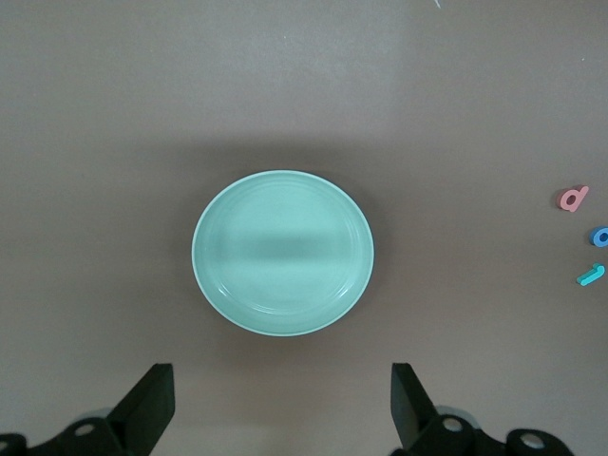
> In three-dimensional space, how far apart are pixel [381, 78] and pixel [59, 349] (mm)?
Measured in 3D, the distance from pixel [381, 78] to pixel [59, 349] is 495 mm.
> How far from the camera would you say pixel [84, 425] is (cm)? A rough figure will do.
Pixel [84, 425] lies at roughly 10 cm from the camera.
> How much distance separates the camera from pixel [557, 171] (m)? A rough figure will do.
The camera sees pixel [557, 171] at a depth of 0.41 m.
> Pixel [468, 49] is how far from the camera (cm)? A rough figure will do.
The camera sees pixel [468, 49] at a depth of 36 cm.
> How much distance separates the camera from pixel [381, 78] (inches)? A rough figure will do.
The range from the camera to pixel [381, 78] is 15 in.
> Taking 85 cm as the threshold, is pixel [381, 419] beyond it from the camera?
No.
